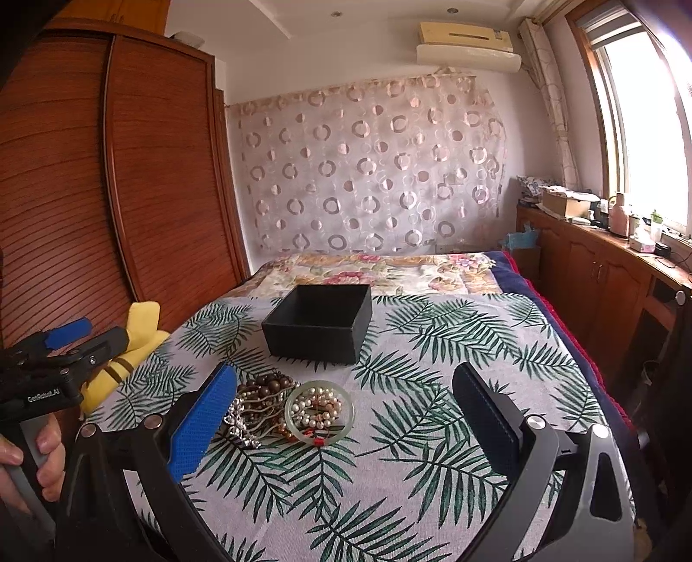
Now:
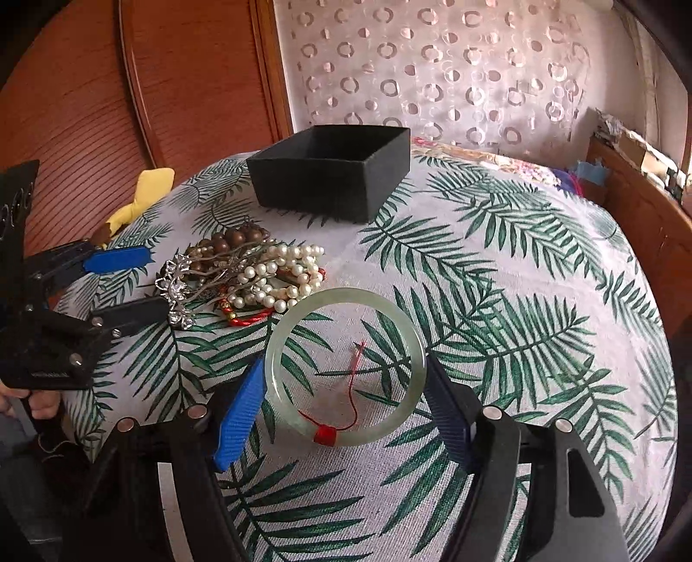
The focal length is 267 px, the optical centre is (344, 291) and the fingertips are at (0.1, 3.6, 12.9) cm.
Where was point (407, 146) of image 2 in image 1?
[369, 298]
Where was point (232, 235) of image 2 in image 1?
[271, 384]
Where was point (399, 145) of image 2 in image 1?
[366, 302]
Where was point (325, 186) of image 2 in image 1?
[325, 344]
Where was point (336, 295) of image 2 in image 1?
[351, 413]
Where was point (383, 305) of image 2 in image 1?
[379, 413]
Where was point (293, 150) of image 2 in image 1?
[287, 310]
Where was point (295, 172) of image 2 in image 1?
[301, 336]
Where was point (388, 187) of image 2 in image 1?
[363, 334]
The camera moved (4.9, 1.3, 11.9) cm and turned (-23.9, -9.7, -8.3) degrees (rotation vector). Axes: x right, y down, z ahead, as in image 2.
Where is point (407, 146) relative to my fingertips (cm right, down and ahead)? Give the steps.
Same point in image 1: (369, 298)
Lens distortion: too large to triangulate
Depth by eye ≈ 25.5 cm
Right of the camera ≈ 6.9 cm
Down from the camera ≈ -15.9 cm
From the fingertips = (right, down, depth) - fingertips = (6.9, -15.9, 25.5) - (0.1, 3.6, 12.9) = (6.8, -19.5, 12.6) cm
Is that point where the fingertips would close? no
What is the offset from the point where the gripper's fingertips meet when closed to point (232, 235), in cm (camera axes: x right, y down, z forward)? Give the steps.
Same point in image 1: (271, 384)
Lens distortion: small
With the camera's turn undone = (271, 384) rotated by (23.9, 9.7, 8.3) degrees = (317, 261)
Disparity in x = 317 - 232 = 85 px
Pixels from centre = 317 - 344 = -27 px
Depth = (focal length × move right - pixels from centre × move ahead) / disparity = (267 × 4.9 - (-27) × 11.9) / 85 = (1308.3 - (-321.3)) / 85 = 1629.6 / 85 = 19.2 cm
Right of the camera ≈ -8.8 cm
Down from the camera ≈ -4.4 cm
From the fingertips = (right, down, depth) - fingertips = (-8.8, -4.4, 19.2) - (0.1, 3.6, 12.9) = (-8.9, -8.0, 6.3) cm
Is that point where the fingertips would close? no
